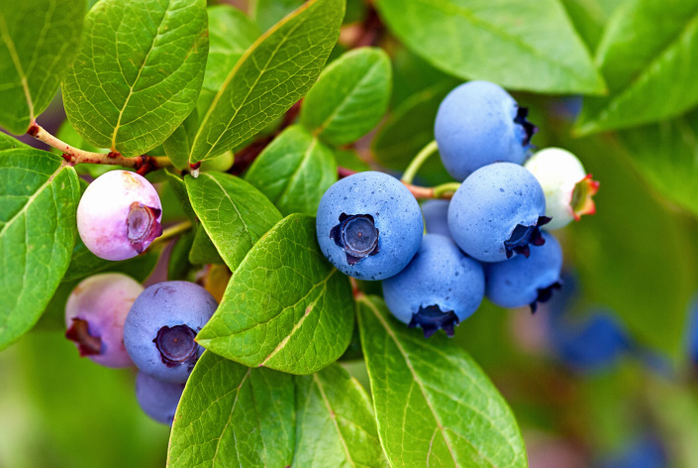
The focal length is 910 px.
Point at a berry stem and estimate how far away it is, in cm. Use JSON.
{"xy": [96, 157], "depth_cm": 12.3}
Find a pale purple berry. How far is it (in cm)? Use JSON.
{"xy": [101, 317], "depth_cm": 13.6}
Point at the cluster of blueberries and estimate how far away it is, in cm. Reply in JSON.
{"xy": [461, 224], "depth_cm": 12.8}
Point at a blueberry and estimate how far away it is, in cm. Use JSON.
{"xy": [369, 225], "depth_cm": 12.4}
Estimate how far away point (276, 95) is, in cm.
12.1
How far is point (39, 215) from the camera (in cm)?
11.4
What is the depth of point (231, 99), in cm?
11.9
